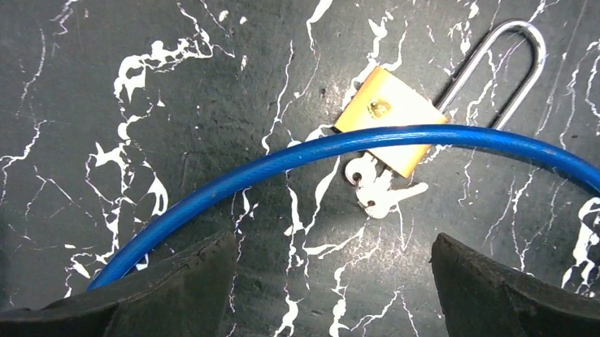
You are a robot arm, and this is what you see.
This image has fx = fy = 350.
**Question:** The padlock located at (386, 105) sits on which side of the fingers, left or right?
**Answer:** right

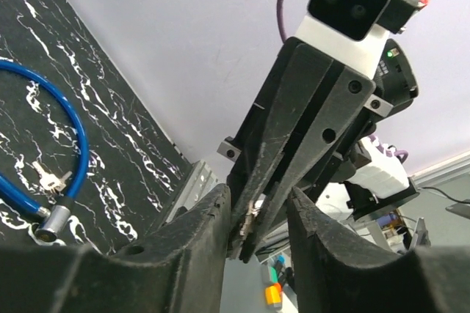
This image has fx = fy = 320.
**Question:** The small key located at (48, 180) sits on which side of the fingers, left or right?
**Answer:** left

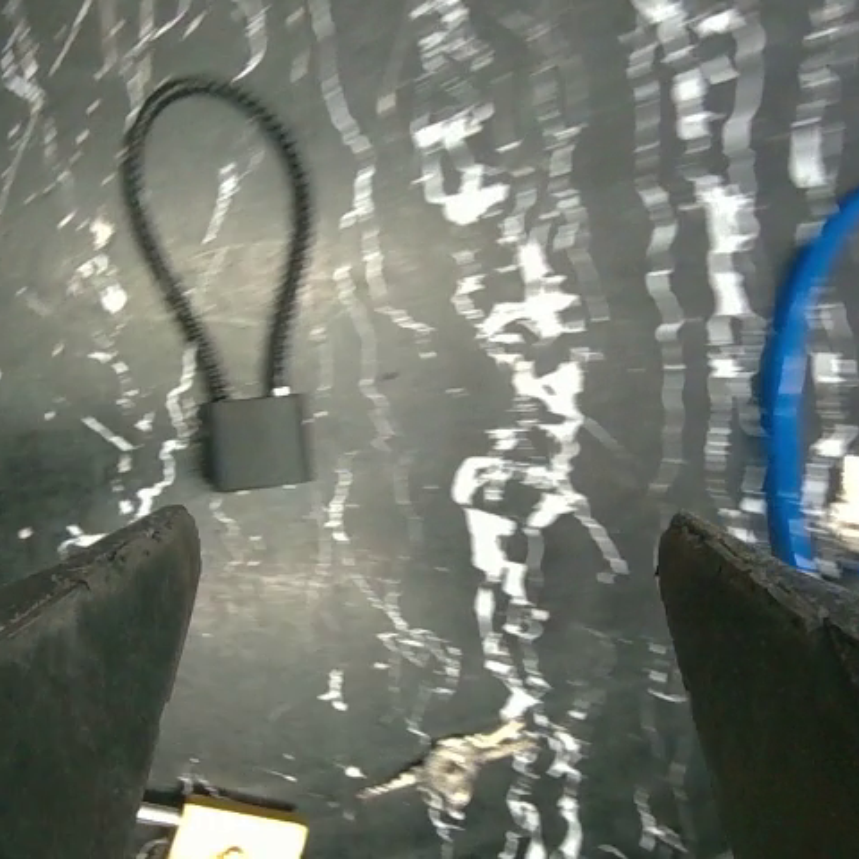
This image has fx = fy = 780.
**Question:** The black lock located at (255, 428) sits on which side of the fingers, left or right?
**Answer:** left

